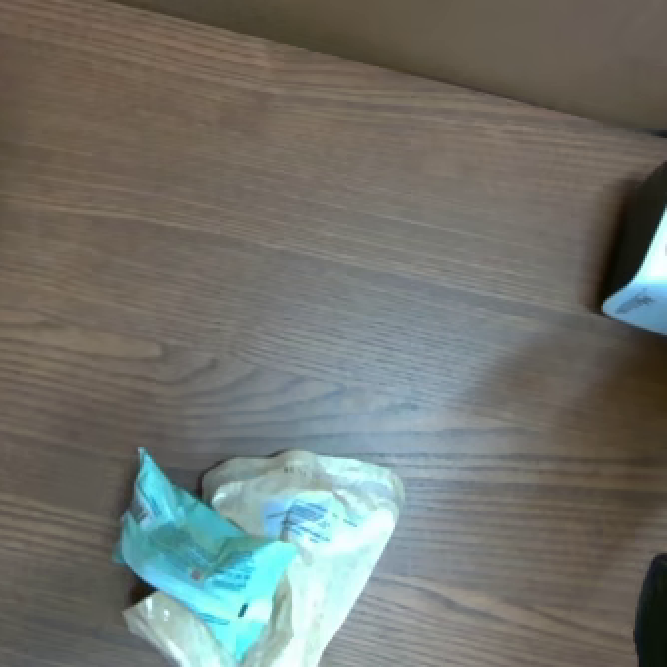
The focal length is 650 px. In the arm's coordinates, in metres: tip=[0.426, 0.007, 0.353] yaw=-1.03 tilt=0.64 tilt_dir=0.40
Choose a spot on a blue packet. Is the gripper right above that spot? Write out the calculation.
Blue packet: at (218, 568)
Spot straight below the gripper: (231, 502)
Gap right in the image ≈ -0.006 m
Gap up in the image ≈ -0.036 m
Image right, in the arm's axes = (cos(yaw), sin(yaw)) = (cos(-1.03), sin(-1.03)) = (0.515, -0.857)
Image up, in the arm's axes = (-sin(yaw), cos(yaw)) = (0.857, 0.515)
Move = gap right * image right + gap up * image up = -0.006 * (0.515, -0.857) + (-0.036) * (0.857, 0.515) = (-0.034, -0.013) m
New position = tip + move = (0.426, 0.007) + (-0.034, -0.013) = (0.392, -0.006) m
Length of the move = sqrt((-0.034)^2 + (-0.013)^2) = 0.036 m
Lined up (within 0.02 m)? 0.036 >= 0.02, so no
